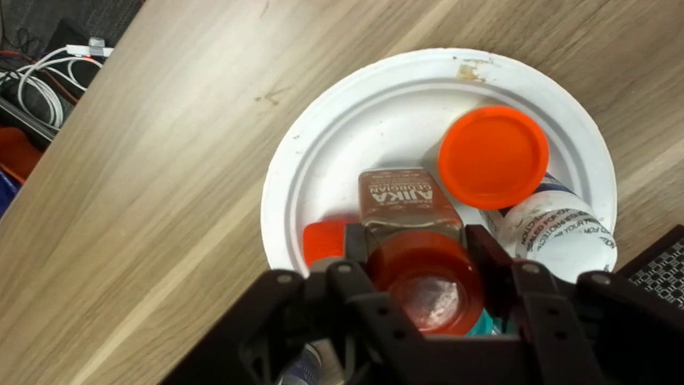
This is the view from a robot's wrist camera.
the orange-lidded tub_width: 5.0 centimetres
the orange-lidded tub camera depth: 19.0 centimetres
